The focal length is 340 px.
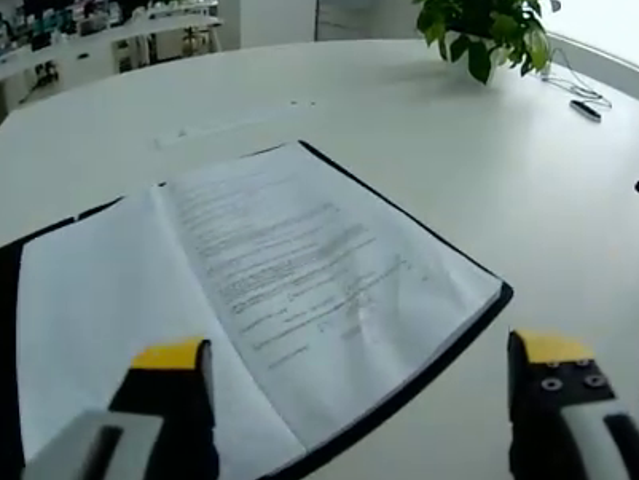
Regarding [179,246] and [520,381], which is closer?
[520,381]

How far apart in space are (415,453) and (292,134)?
40.4 centimetres

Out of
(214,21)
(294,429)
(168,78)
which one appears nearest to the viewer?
(294,429)

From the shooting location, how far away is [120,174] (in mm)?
367

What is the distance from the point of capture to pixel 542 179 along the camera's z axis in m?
0.374

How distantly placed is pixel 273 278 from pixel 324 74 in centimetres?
60.4

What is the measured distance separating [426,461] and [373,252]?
164 mm

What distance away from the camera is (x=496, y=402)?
0.176 m

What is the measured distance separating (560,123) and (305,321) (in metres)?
0.684

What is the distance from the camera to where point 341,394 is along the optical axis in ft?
0.594

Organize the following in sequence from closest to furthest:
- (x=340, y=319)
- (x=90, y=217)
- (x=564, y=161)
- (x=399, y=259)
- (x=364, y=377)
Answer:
(x=364, y=377) → (x=340, y=319) → (x=399, y=259) → (x=90, y=217) → (x=564, y=161)

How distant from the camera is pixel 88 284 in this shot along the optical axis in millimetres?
236

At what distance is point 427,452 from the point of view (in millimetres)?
159

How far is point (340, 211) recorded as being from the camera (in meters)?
0.304

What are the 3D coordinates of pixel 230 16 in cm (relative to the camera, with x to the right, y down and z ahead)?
(-81.6, -181.8, 229.4)

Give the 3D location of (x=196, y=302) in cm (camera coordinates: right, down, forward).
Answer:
(-8.9, 4.7, 22.9)

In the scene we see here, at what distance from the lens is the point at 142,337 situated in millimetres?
206

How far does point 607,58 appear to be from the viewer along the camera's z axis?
1.246 metres

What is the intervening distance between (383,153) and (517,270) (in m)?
0.227

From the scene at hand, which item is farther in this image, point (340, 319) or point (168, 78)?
point (168, 78)

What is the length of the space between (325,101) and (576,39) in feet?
6.828

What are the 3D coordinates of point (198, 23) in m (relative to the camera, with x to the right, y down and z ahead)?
(-0.906, -1.457, 1.881)

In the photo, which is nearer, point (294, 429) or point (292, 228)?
point (294, 429)
